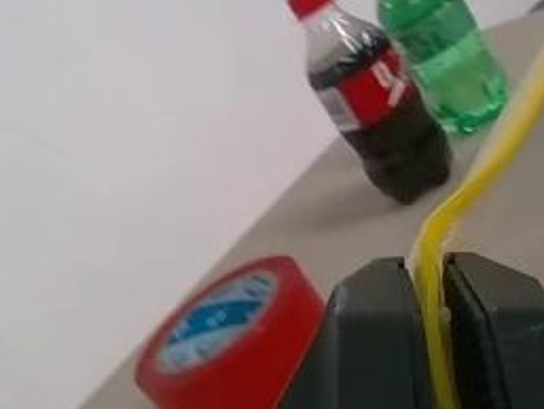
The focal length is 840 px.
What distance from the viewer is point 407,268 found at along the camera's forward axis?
0.308 feet

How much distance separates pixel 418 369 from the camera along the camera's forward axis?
0.071 m

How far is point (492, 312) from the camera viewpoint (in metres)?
0.075

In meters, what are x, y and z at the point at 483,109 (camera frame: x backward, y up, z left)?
(-0.596, 0.069, -0.155)

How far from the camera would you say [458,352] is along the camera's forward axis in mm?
81

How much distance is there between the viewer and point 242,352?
0.438 meters

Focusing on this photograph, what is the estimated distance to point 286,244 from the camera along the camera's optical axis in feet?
2.120

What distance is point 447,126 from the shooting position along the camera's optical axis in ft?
2.029

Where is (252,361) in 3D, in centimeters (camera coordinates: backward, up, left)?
(-43.9, -8.3, 0.9)

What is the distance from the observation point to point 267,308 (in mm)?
453

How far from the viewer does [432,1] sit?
0.558m
